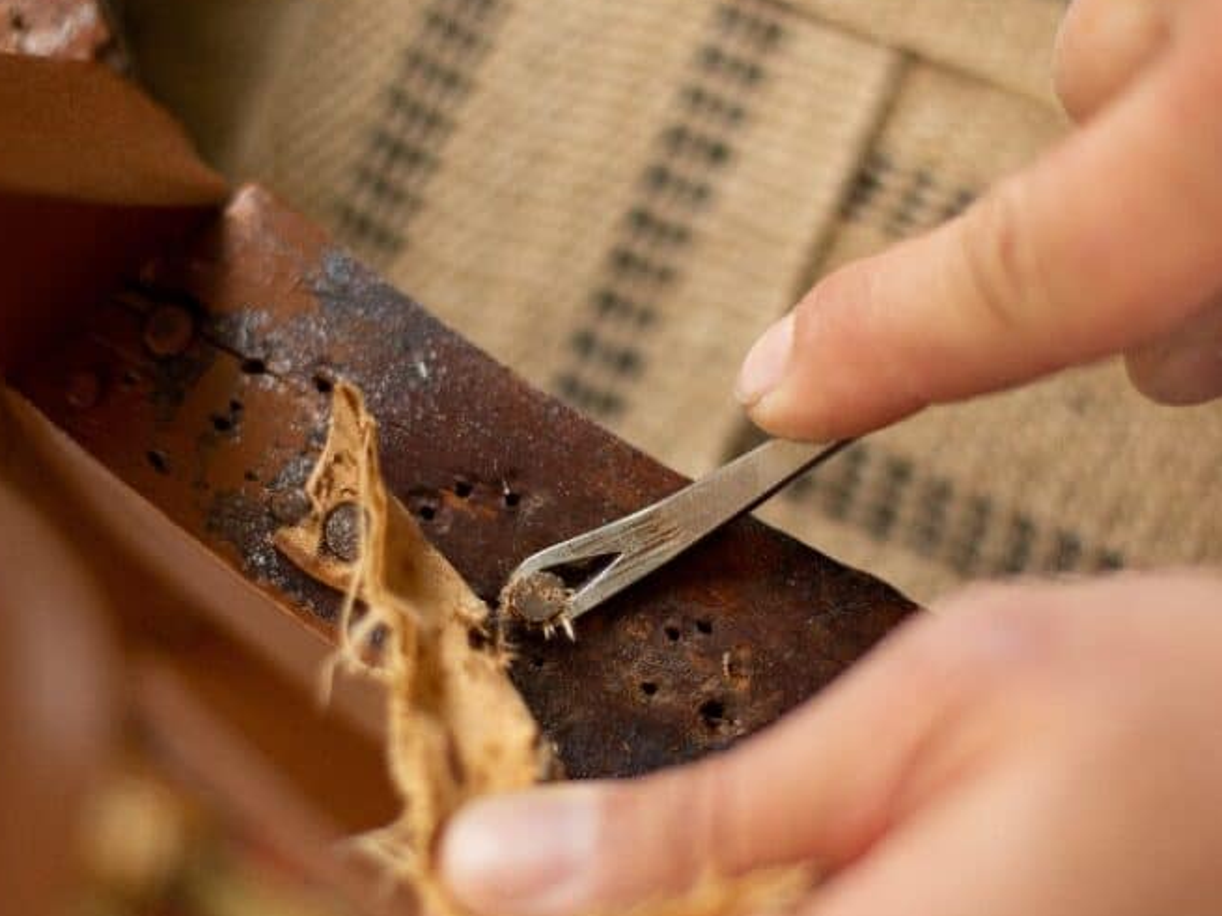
Checking: how far is the metal tool from my camera right now? 28.0cm
What's the depth of point [344, 303] in this frame? 29.3cm
What's the difference between how far point [504, 405] is and how far point [1120, 844] is from the camera? 7.4cm
If you stretched a string from the metal tool seen at [650, 534] straight to point [504, 405], how long would it be? 2.7cm
How far does the camera sit from point [1038, 351]? 27.3cm
Could you tell me how far apart point [1038, 351] and point [344, 303] really are? 9.1cm
